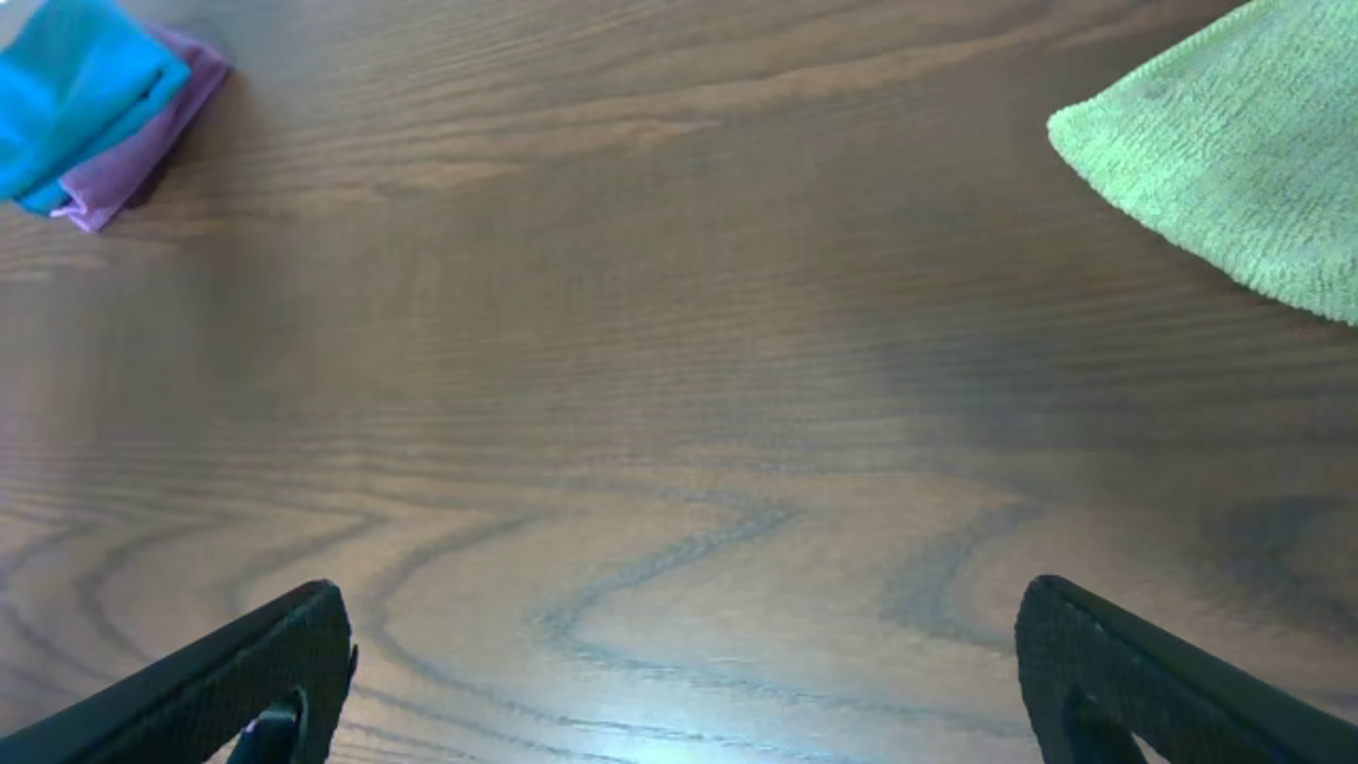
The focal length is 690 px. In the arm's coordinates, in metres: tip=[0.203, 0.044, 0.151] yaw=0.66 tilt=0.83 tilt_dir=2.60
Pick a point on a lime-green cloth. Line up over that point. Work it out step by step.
Lime-green cloth: at (1210, 145)
Spot straight below the gripper: (848, 623)
Gap right in the image ≈ 0.131 m
Gap up in the image ≈ 0.148 m
Image right, in the arm's axes = (cos(yaw), sin(yaw)) = (cos(0.66), sin(0.66)) = (0.790, 0.613)
Image up, in the arm's axes = (-sin(yaw), cos(yaw)) = (-0.613, 0.790)
Move = gap right × image right + gap up × image up = 0.131 × (0.790, 0.613) + 0.148 × (-0.613, 0.790) = (0.013, 0.197) m
Goal = tip + move = (0.203, 0.044) + (0.013, 0.197) = (0.216, 0.241) m
Length of the move = √(0.013² + 0.197²) = 0.197 m
Lined up to begin with (within 0.02 m)? 0.197 ≥ 0.02, so no
